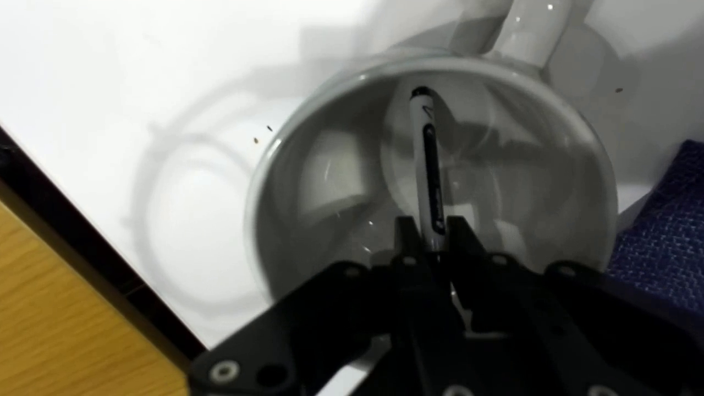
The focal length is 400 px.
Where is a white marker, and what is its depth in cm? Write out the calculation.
Position in the image: (432, 165)
Opposite edges: (421, 86), (434, 252)
Apparent size = sqrt((434 - 421)**2 + (252 - 86)**2) = 167 px
Real size ~ 7.1 cm
Depth = focal length * real size / apparent size = 400 * 7.1 / 167 = 17.0 cm
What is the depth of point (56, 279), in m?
0.249
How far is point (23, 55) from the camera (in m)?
0.199
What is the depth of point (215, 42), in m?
0.193
